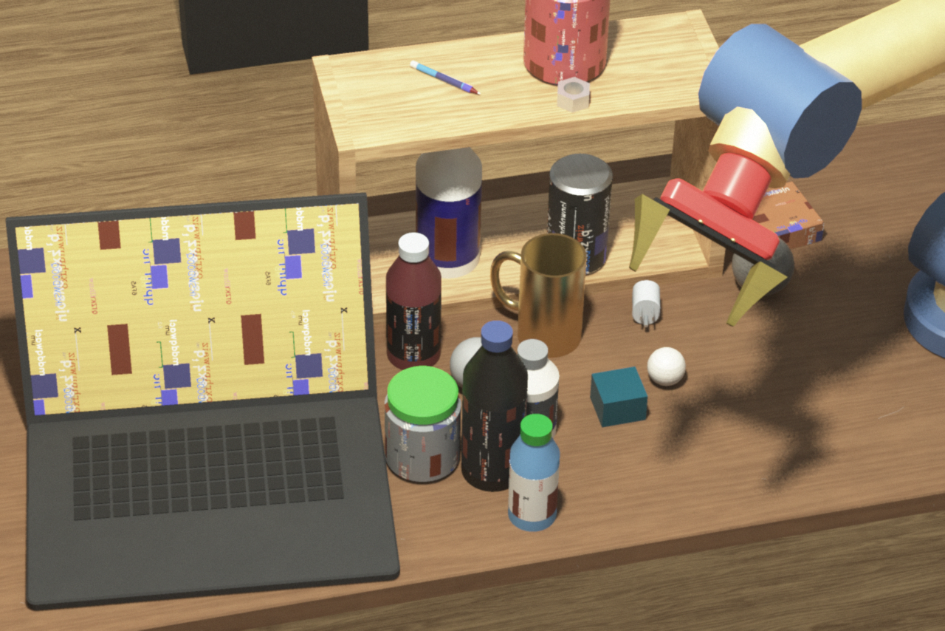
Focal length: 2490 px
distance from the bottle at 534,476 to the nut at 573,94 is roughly 1.3 feet
